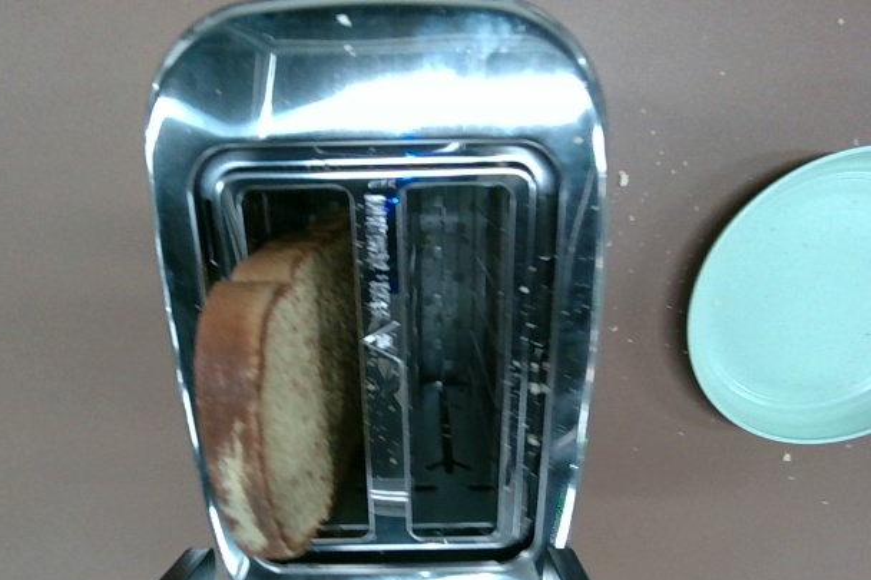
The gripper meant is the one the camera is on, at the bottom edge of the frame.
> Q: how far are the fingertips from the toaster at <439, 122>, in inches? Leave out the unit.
5.2
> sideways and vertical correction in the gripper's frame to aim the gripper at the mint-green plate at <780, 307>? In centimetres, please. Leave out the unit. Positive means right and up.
(25.7, 7.3)
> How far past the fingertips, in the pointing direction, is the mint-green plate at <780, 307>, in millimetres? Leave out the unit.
218
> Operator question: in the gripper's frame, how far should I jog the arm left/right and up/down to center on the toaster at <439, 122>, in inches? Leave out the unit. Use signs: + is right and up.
(0.7, 5.1)
